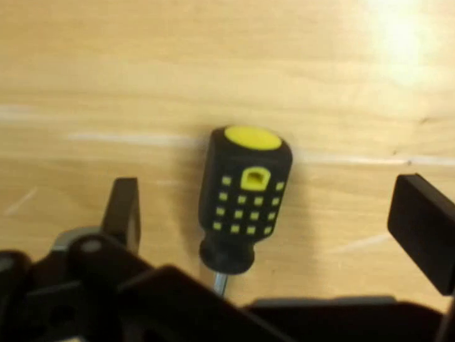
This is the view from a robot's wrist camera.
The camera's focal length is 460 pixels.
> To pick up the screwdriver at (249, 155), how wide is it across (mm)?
The breadth of the screwdriver at (249, 155) is about 32 mm.
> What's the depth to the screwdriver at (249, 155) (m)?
In this image, the depth of the screwdriver at (249, 155) is roughly 0.176 m.
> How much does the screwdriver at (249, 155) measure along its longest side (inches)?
The longest measurement of the screwdriver at (249, 155) is around 2.6 in.
